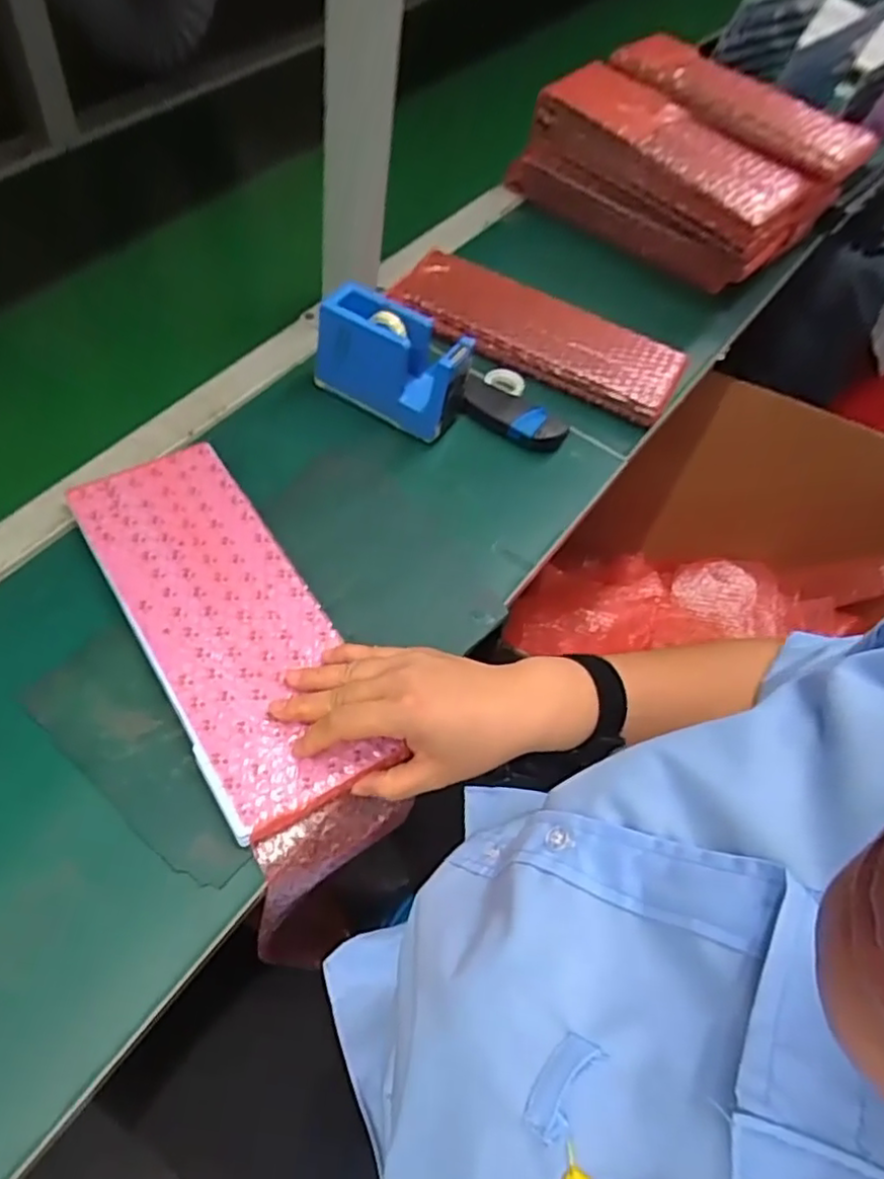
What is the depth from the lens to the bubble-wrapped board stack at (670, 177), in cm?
75.8
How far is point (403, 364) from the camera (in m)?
0.554
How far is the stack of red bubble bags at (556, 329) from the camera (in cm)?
65.5
